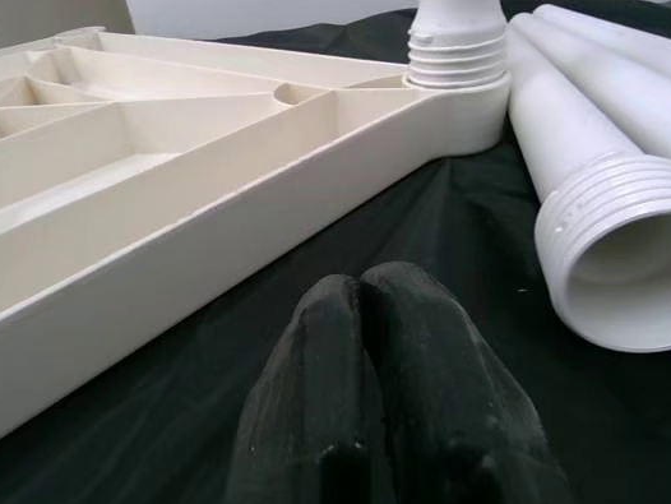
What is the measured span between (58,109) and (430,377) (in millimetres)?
285

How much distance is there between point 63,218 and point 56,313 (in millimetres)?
57

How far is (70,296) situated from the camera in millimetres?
127

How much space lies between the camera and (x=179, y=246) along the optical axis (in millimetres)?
146

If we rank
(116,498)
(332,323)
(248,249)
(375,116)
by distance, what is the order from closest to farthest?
(332,323) < (116,498) < (248,249) < (375,116)

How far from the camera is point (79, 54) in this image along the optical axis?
0.412 m

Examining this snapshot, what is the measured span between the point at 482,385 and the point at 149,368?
11.5cm

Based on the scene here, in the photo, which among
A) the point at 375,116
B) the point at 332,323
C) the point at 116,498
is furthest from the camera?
the point at 375,116

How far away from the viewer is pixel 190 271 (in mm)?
154

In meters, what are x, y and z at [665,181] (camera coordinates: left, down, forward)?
(-0.077, -0.017, 0.123)

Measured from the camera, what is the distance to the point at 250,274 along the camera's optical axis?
0.587 feet

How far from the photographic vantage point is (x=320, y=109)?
243 mm

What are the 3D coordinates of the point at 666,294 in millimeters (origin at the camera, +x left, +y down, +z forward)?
(-88, 11, 141)

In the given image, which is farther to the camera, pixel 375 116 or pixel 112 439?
pixel 375 116

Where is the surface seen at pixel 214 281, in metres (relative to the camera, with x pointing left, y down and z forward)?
(0.039, 0.009, 0.165)

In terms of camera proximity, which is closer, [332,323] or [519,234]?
[332,323]

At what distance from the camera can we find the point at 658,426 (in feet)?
0.400

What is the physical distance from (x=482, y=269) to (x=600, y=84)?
4.85 inches

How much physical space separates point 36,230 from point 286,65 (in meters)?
0.187

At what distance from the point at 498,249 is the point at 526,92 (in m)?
0.089

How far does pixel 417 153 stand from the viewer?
23.2 cm

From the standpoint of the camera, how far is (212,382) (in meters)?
0.145
